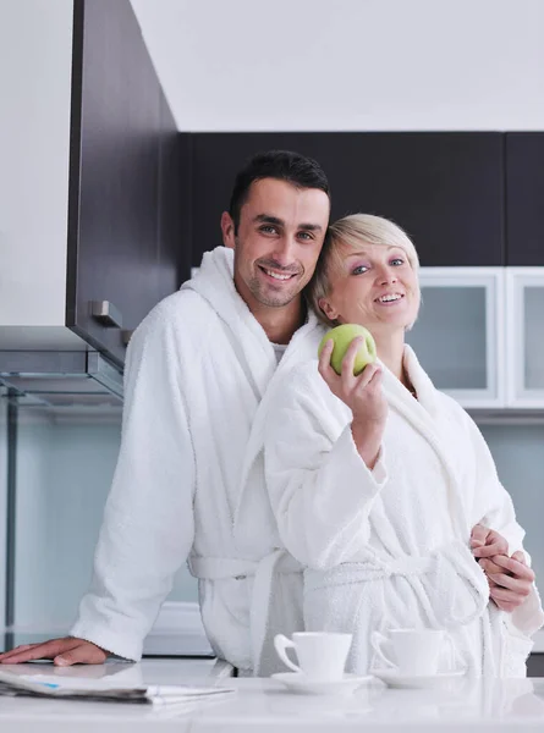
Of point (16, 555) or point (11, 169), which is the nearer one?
point (11, 169)

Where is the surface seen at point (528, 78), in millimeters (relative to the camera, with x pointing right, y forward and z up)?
(791, 3514, 887)

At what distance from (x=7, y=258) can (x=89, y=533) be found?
5.00ft

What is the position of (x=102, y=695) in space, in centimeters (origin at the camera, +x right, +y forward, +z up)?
(-18, 124, -36)

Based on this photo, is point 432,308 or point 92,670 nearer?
point 92,670

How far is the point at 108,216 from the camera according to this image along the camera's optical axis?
2209 millimetres

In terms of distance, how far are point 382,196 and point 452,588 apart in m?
1.48

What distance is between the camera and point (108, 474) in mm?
3373

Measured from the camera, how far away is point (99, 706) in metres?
1.22

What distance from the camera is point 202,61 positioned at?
139 inches

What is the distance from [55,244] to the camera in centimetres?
197

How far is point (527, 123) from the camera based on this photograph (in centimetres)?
348

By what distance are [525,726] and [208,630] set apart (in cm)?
92

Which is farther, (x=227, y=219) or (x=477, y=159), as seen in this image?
(x=477, y=159)

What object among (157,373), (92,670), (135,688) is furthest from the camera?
(157,373)

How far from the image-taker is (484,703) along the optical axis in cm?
127

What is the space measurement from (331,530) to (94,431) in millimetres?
1826

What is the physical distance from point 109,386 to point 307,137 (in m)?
0.92

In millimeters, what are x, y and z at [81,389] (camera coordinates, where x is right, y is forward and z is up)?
(-443, 2652, -53)

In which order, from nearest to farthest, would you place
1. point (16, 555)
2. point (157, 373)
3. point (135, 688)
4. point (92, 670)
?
point (135, 688) → point (92, 670) → point (157, 373) → point (16, 555)

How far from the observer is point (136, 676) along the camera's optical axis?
1.58m

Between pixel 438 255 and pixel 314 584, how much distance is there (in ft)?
4.61

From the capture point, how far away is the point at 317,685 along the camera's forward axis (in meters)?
1.32
